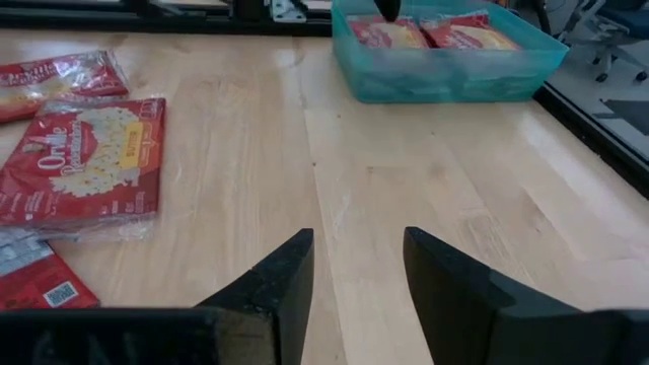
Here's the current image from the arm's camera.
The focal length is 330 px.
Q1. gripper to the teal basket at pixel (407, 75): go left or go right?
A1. Right.

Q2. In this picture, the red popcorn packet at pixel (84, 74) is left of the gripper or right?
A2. Left.

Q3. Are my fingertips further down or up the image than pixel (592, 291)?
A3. Up.

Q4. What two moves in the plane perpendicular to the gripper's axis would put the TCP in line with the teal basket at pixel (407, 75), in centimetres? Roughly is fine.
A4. 7 centimetres right and 4 centimetres up.

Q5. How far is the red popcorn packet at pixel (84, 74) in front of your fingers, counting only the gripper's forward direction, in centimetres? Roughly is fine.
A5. 27 centimetres.

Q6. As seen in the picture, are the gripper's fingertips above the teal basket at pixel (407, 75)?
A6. No.

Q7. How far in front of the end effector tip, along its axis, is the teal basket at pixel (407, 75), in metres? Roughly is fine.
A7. 0.27 metres.

